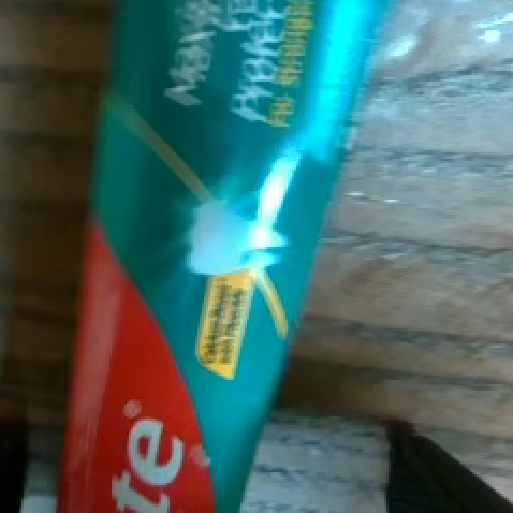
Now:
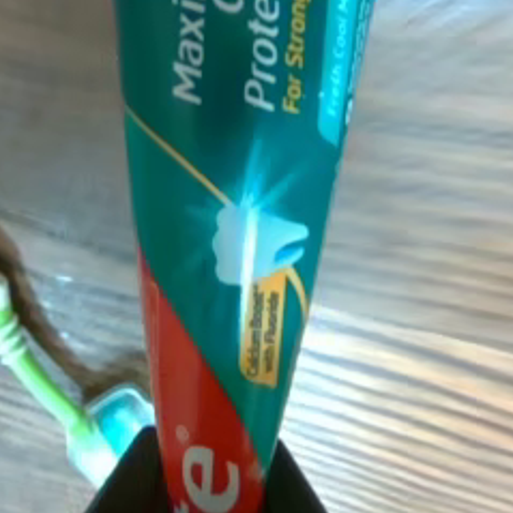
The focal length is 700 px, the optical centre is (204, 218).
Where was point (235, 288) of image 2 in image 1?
moved
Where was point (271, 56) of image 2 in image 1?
moved
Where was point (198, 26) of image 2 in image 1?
moved
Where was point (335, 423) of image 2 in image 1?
out of view
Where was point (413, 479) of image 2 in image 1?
out of view
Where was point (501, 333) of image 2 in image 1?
out of view
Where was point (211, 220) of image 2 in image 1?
moved
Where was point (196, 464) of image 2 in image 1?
moved
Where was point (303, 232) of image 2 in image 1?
moved
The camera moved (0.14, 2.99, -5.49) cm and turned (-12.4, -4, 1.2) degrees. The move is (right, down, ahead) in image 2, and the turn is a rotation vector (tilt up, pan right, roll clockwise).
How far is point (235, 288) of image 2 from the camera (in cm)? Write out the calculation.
In image 1: it moved, so can't triangulate
Depth ≈ 6.5 cm
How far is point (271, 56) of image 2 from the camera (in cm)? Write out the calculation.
In image 1: it moved, so can't triangulate
Depth ≈ 6.2 cm
